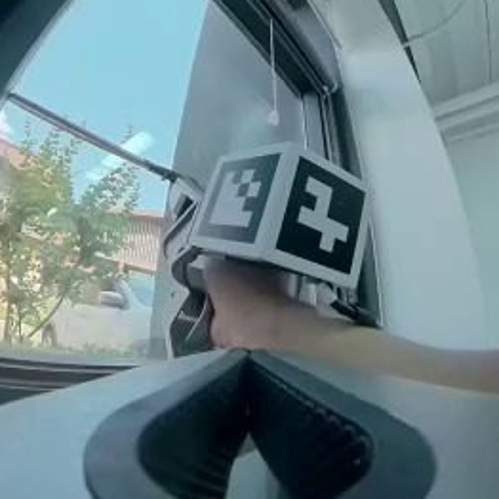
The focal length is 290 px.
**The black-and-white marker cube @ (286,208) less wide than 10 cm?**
yes

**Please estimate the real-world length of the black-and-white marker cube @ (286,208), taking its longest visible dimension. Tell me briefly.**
around 9.8 cm

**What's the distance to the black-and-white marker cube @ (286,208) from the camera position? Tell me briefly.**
About 13.9 cm.

